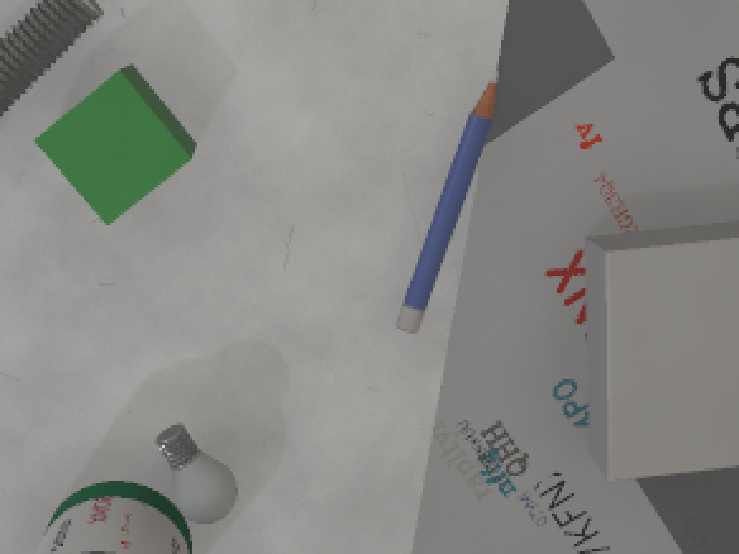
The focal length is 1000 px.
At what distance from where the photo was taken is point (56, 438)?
0.417m

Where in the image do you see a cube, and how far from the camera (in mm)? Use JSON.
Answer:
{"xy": [117, 145], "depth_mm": 349}

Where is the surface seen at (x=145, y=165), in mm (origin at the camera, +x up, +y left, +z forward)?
(39, 80, 352)

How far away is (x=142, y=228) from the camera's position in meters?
0.398

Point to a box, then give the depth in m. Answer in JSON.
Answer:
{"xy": [699, 345], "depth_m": 0.410}

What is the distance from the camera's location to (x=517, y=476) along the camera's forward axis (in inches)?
17.59

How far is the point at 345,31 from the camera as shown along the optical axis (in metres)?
0.387

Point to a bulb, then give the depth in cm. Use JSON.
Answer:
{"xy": [196, 479], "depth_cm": 40.4}

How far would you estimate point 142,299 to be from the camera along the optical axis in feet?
1.330

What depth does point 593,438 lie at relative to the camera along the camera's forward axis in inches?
17.24

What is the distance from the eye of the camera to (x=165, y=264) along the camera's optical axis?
402 mm

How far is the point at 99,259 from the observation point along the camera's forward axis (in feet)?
1.308

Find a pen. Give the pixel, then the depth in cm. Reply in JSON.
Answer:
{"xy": [449, 211], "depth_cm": 40.0}

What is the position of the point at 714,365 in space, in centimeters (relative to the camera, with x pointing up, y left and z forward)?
(-3.6, -13.8, 41.3)
